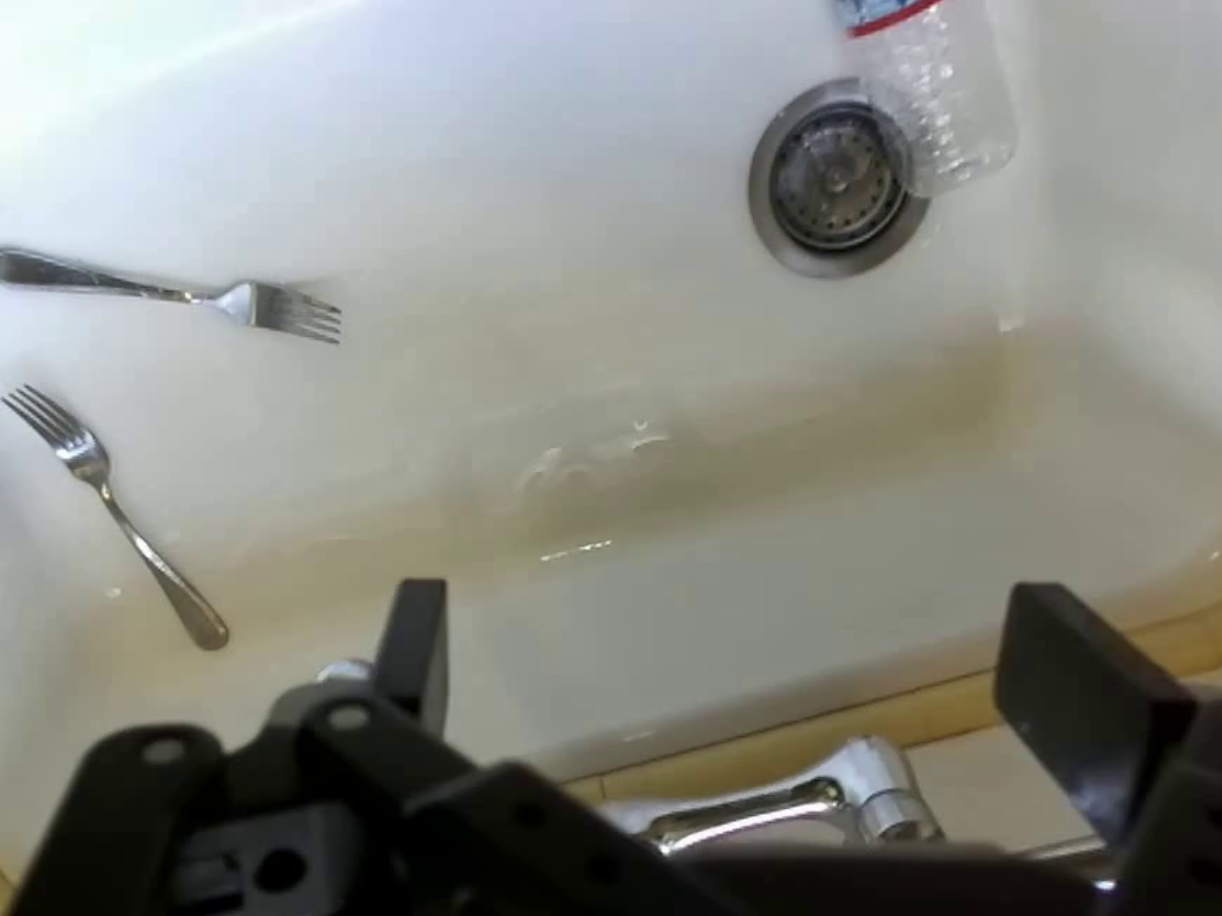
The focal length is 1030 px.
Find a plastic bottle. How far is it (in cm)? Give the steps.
Pixel: (926, 72)
Edges: (872, 100), (1001, 65)
Size in the image = √((1001 - 872)² + (100 - 65)²) = 134 px
Physical size ≈ 7.1 cm
Depth = focal length · physical size / size in the image = 1030 · 7.1 / 134 = 54.6 cm
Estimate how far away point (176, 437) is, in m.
0.655
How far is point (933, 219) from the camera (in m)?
0.611
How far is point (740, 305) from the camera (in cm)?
63.1
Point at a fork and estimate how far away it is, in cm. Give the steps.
Pixel: (76, 447)
Edges: (22, 386), (227, 641)
Size in the image = √((227 - 22)² + (641 - 386)²) = 327 px
Physical size ≈ 21.0 cm
Depth = focal length · physical size / size in the image = 1030 · 21.0 / 327 = 66.1 cm
